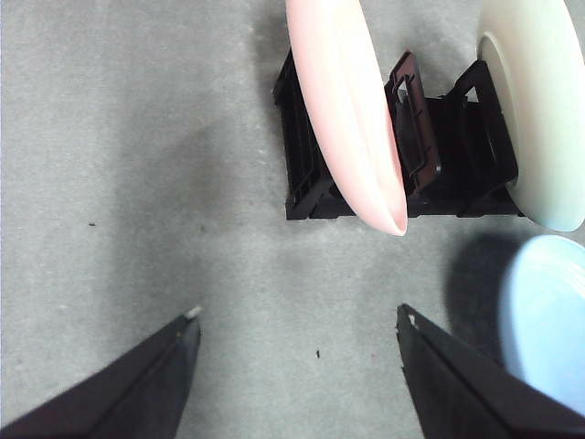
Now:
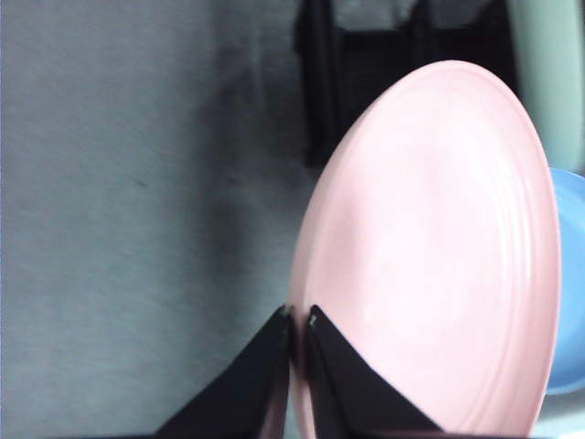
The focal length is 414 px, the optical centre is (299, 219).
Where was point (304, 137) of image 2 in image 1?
[287, 188]
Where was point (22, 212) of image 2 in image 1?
out of view
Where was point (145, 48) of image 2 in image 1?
[118, 83]
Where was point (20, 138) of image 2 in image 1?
out of view
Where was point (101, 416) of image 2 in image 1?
out of view
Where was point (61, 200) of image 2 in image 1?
out of view
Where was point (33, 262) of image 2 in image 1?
out of view
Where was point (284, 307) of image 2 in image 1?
on the gripper
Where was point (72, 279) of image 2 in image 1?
out of view
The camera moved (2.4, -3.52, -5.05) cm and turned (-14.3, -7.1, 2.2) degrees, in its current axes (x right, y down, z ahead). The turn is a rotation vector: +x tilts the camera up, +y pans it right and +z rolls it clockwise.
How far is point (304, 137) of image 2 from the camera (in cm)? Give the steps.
Same point in image 1: (287, 188)
Lens distortion: small
Without the rotation = (287, 188) rotated by (14.3, 7.1, -2.2) degrees = (336, 79)
Disparity in y = 79 - 137 = -58 px
Pixels from centre = 79 - 219 = -140 px
Depth = (focal length * move down - pixels from centre * move ahead) / disparity = (414 * (-3.52) - (-140) * (-5.05)) / (-58) = (-1457.28 - 707) / (-58) = -2164.28 / (-58) = 37.3 cm
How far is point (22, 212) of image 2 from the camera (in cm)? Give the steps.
Same point in image 1: out of view, so can't triangulate
Estimated depth: about 32.8 cm
